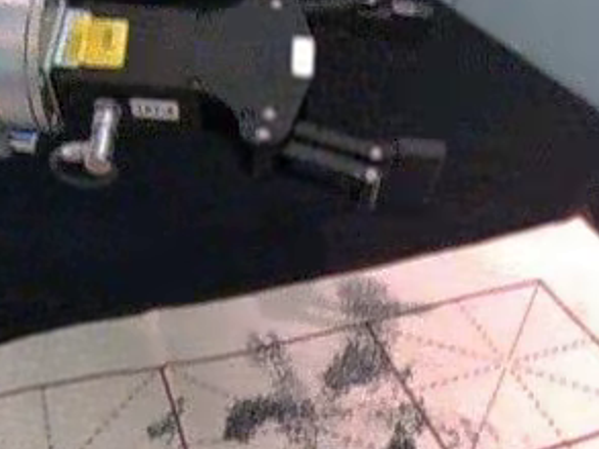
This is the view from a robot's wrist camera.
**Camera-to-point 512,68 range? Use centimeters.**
63.7 cm

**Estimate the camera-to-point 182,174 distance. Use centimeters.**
50.1 cm

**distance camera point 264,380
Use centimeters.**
35.7 cm

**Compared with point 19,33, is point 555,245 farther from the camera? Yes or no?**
yes

